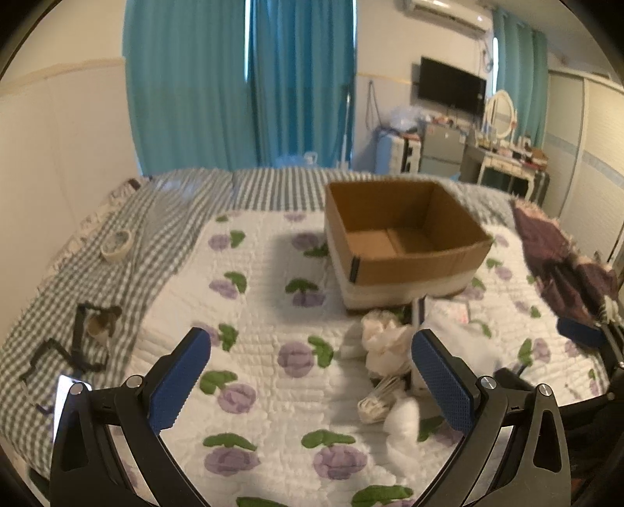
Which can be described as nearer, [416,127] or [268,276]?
[268,276]

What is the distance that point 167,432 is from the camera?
0.167 metres

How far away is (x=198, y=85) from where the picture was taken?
93.4 centimetres

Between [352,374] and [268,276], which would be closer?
[352,374]

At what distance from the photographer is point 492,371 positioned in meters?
0.152

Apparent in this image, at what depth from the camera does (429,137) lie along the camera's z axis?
1530 millimetres

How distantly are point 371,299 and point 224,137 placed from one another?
150.8 cm

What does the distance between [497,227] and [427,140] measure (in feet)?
4.773

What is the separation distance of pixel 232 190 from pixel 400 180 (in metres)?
0.414

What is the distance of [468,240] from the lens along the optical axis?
31.9cm

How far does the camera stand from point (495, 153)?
1509mm

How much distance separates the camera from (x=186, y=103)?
0.890 metres

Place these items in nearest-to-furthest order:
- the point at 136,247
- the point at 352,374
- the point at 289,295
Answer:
the point at 352,374 → the point at 289,295 → the point at 136,247

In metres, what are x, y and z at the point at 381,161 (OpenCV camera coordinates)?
(0.619, -0.862, 1.866)

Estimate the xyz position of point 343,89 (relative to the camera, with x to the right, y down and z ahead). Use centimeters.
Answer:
(31.3, -155.8, 175.1)

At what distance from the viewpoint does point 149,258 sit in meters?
0.341

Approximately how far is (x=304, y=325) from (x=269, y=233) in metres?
0.203
